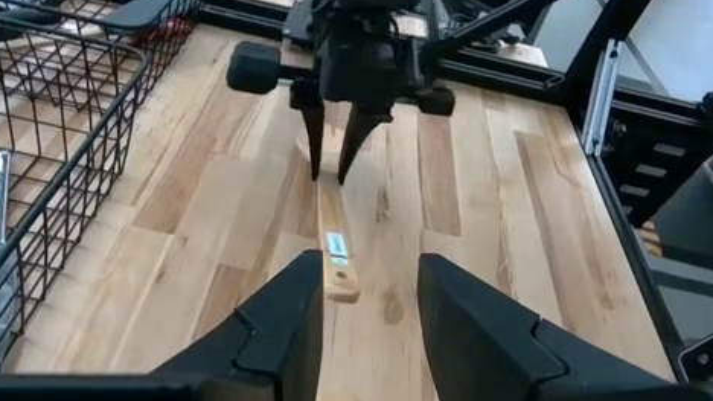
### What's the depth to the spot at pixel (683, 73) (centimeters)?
273.4 centimeters

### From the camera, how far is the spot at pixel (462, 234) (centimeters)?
50.5 centimeters

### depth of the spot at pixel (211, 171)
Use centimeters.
48.5 centimeters

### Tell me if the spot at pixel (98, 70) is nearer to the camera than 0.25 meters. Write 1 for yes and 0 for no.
0

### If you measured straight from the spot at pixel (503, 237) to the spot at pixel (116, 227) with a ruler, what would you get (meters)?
0.372 meters

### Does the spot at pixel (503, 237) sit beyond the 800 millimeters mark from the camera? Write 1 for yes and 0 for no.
0

